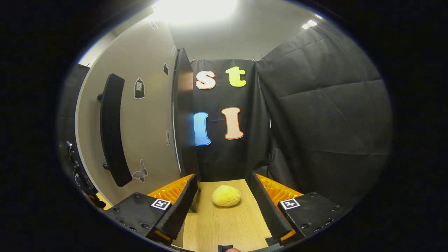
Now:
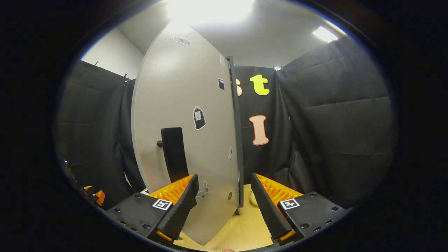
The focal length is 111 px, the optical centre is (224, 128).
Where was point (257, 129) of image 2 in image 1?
[230, 122]
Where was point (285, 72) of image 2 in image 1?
[263, 62]
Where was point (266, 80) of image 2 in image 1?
[243, 72]
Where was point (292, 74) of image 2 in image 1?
[270, 63]
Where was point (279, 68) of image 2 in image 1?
[259, 59]
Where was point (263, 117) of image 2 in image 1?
[237, 110]
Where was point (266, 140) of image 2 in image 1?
[241, 134]
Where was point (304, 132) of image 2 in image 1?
[282, 125]
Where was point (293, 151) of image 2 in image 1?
[273, 148]
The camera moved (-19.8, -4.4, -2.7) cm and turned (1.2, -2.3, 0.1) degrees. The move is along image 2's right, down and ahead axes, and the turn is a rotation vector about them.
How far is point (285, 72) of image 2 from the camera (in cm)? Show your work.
In image 1: (263, 62)
Lens distortion: too large to triangulate
Estimated depth ≈ 83.3 cm
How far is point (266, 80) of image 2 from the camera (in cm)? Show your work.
In image 1: (243, 72)
Lens distortion: too large to triangulate
Estimated depth ≈ 95.6 cm
